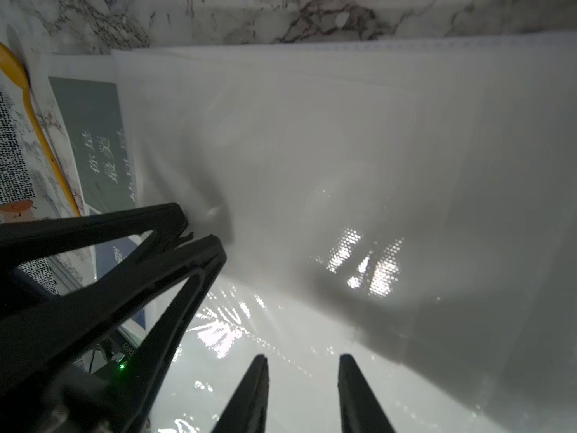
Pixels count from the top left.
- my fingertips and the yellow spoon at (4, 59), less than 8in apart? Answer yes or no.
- no
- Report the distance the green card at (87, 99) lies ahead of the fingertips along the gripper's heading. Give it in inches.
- 5.4in
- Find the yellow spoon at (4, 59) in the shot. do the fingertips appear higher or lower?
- lower
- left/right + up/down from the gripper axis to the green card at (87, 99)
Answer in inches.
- 6.1in left, 3.1in up
